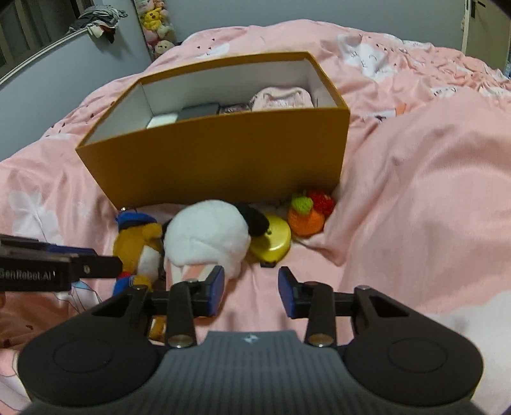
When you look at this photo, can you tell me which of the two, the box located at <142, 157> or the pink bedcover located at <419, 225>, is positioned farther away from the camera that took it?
the box

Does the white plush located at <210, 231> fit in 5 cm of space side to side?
no

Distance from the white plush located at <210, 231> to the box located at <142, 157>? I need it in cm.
10.9 cm

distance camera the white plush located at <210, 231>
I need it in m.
0.203 m

